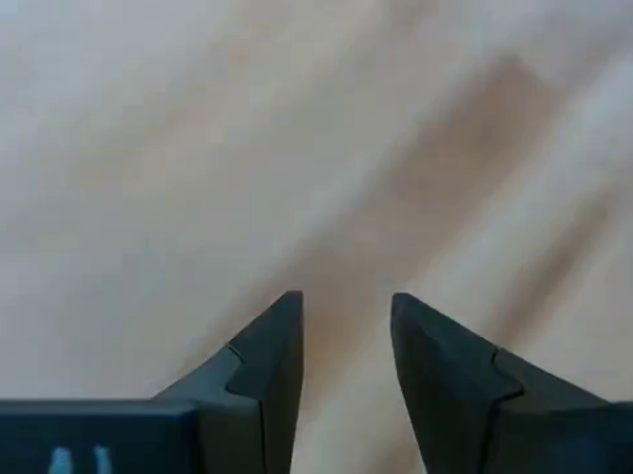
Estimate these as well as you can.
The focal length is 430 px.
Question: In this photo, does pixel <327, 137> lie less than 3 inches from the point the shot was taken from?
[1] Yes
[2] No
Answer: [2]

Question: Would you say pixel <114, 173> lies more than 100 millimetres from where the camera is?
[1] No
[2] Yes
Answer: [2]

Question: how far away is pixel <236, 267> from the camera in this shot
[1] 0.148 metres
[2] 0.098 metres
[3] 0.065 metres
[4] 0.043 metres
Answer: [1]

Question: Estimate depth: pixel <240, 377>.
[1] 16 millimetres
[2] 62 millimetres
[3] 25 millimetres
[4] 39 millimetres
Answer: [2]

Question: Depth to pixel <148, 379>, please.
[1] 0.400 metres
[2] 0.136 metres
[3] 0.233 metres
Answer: [2]

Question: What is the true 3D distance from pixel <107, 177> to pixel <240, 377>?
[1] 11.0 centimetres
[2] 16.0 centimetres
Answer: [1]

